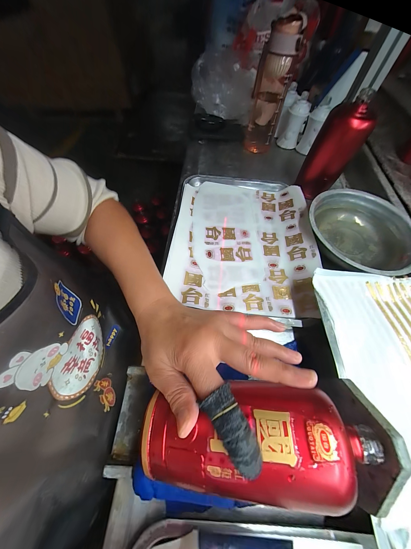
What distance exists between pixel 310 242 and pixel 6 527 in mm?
458

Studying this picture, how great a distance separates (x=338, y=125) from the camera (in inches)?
14.64

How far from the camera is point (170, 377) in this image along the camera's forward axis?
0.168 metres

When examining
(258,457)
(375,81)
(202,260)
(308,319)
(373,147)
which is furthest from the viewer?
(373,147)

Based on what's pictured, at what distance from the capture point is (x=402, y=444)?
145 millimetres

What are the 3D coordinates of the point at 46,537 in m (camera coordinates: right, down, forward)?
(-0.157, 0.258, 0.189)

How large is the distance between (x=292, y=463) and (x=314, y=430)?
0.087ft

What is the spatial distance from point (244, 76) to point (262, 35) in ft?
0.627

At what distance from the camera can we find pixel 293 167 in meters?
0.537

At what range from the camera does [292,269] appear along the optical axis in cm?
35.8

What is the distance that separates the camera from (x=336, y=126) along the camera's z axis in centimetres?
37.7

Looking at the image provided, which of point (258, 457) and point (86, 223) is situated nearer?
point (258, 457)

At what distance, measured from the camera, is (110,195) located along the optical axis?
29.4cm

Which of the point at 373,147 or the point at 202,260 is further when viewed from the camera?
the point at 373,147

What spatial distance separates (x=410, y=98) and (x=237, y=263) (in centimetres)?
95.0

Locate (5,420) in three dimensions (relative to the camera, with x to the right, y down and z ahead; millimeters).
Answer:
(-151, 111, 146)

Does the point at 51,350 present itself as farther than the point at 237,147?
No

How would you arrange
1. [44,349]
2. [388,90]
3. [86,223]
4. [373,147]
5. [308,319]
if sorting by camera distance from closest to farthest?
[44,349] < [86,223] < [308,319] < [373,147] < [388,90]

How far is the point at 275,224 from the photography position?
1.364 feet

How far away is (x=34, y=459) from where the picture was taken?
14.6 cm

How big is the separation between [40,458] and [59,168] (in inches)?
11.99

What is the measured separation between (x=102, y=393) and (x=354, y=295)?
0.367m

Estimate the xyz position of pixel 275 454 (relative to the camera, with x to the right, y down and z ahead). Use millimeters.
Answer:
(49, 127, 136)
